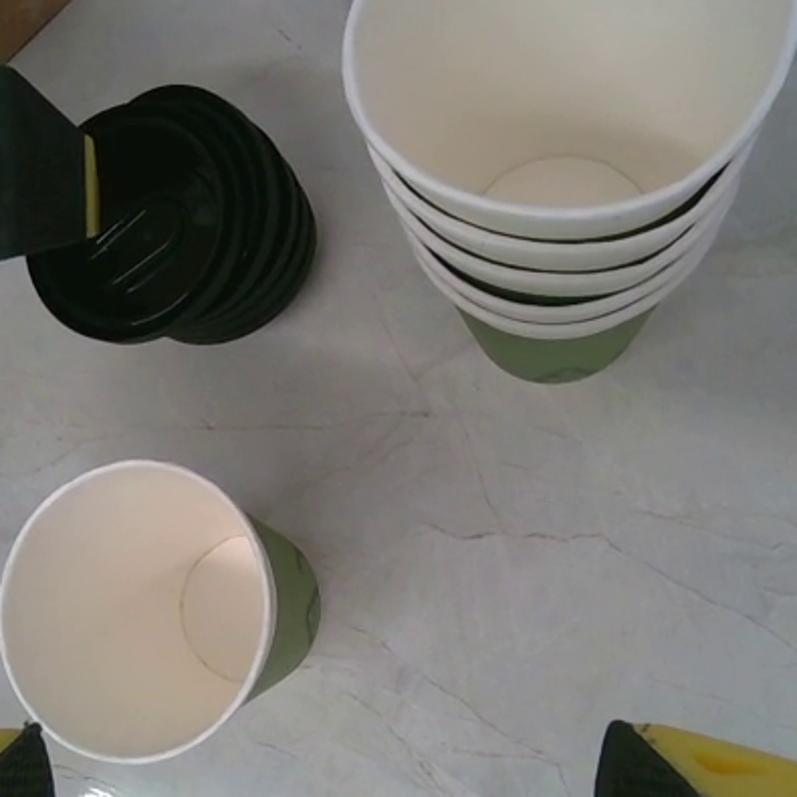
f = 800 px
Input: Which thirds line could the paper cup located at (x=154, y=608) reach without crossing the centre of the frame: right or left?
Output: Left
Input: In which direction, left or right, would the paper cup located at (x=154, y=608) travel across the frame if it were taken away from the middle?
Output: Left
